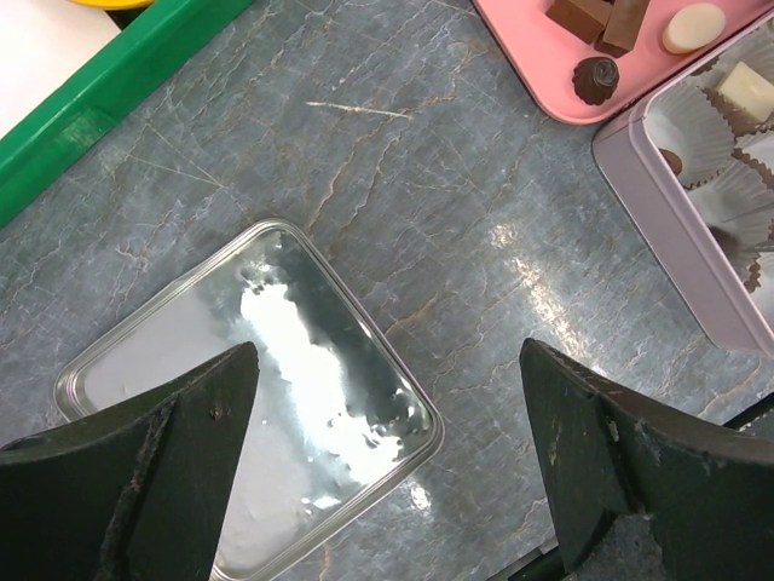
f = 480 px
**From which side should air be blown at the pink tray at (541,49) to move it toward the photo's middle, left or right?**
right

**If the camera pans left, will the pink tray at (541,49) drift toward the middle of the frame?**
no

